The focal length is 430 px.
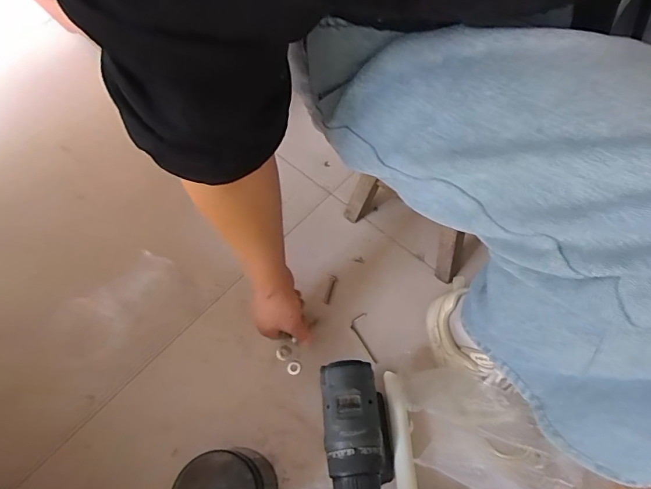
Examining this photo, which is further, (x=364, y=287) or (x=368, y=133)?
(x=364, y=287)

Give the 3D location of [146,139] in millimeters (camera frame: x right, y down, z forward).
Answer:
(-119, -70, 310)

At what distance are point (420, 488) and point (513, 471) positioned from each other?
0.113 metres

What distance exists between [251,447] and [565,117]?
539 mm

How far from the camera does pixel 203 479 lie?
0.480 m

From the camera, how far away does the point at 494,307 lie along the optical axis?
310mm

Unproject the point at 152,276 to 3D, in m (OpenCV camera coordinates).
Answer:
(-0.255, 0.050, 0.668)

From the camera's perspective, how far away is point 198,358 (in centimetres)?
64.3

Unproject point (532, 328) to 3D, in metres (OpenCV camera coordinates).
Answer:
(0.139, 0.056, 0.275)

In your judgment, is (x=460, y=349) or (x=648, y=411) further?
(x=460, y=349)

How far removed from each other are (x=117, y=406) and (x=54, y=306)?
36.8cm

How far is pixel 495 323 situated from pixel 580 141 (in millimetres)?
156

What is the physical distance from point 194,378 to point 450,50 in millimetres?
542

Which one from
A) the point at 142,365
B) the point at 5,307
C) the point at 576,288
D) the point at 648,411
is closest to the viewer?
the point at 576,288

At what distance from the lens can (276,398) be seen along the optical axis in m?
0.610

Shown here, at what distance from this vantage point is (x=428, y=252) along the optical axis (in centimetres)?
68.2

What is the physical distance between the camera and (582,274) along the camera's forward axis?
0.212m

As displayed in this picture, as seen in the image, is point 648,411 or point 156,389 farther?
point 156,389

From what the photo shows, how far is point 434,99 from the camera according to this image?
287 millimetres

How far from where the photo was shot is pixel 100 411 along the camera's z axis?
2.063 ft

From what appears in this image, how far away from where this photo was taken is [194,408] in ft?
2.007

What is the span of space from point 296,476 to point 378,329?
22.8 centimetres

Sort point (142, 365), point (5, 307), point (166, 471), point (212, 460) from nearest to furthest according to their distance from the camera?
point (212, 460) → point (166, 471) → point (142, 365) → point (5, 307)
